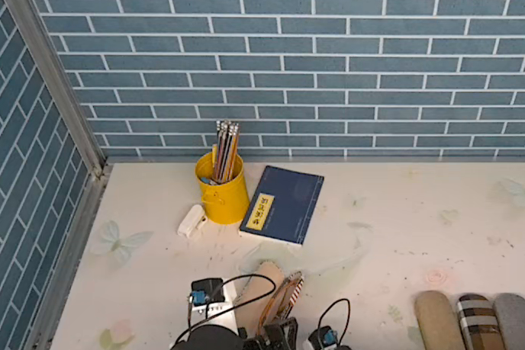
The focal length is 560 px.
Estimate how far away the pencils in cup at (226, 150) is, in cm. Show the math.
Real size ≈ 11.9 cm
Edges: (225, 181), (228, 119)
Apparent size = √((228 - 225)² + (181 - 119)²) = 62 px
Distance = focal length · real size / apparent size = 560 · 11.9 / 62 = 107.5 cm
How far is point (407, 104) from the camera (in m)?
1.154
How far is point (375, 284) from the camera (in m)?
1.034
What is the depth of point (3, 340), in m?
0.930
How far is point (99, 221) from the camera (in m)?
1.130
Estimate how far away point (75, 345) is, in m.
0.957
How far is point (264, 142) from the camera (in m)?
1.239
